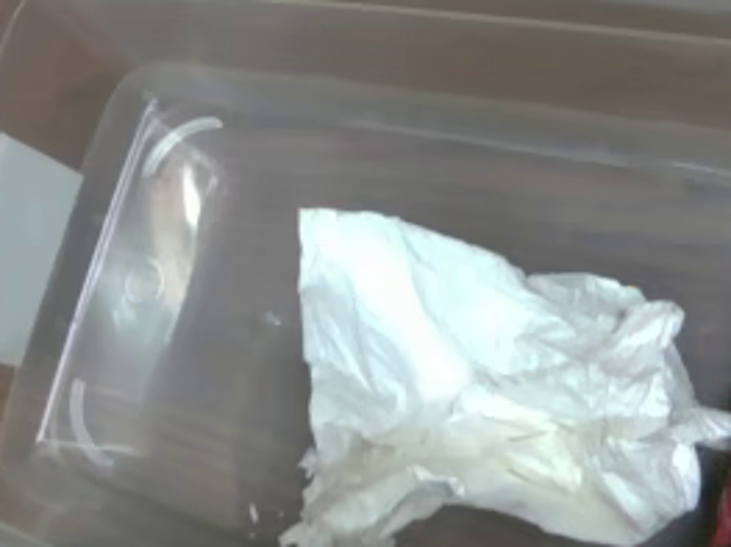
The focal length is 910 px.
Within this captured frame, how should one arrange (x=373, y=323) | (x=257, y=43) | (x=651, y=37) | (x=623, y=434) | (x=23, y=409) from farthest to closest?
(x=23, y=409) → (x=257, y=43) → (x=373, y=323) → (x=623, y=434) → (x=651, y=37)

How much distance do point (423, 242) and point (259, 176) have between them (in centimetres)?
10.0

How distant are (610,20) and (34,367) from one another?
9.85 inches

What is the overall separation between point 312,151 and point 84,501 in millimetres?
164

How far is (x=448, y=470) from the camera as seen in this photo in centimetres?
27.4

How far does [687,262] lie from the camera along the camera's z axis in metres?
0.301

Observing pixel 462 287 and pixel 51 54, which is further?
pixel 51 54

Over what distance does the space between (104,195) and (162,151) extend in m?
0.031

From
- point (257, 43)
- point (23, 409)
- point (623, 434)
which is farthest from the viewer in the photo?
point (23, 409)

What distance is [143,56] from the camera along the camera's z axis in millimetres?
353

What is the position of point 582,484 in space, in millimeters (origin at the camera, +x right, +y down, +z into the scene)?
(62, 61, 270)

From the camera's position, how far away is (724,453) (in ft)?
0.902

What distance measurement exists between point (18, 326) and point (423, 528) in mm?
171

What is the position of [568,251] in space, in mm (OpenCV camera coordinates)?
(68, -8, 315)

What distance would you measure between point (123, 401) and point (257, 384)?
58mm

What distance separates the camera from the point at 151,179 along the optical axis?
1.221ft

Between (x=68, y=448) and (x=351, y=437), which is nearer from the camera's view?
(x=351, y=437)

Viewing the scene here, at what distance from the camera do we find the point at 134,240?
0.367 meters

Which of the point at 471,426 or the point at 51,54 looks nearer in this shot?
the point at 471,426

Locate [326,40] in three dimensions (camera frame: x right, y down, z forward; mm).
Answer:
(-13, -76, 295)

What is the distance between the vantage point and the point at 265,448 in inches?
13.17

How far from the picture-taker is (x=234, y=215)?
1.182ft

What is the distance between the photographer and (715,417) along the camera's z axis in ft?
0.868
